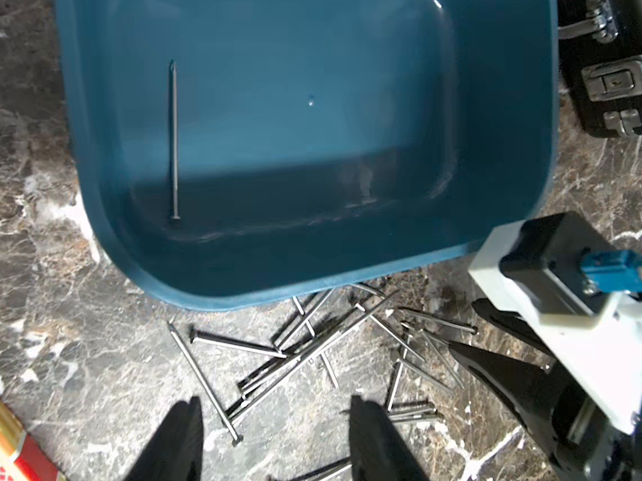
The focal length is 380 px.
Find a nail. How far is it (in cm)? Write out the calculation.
Position in the image: (173, 331)
Endpoints: (170, 323), (238, 443)
Span in the image = sqrt((238 - 170)^2 + (443 - 323)^2) = 138 px
Physical span ≈ 7.6 cm
Depth = focal length * physical span / span in the image = 380 * 7.6 / 138 = 20.9 cm
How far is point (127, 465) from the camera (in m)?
0.196
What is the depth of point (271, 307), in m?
0.224
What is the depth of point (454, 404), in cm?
28.6
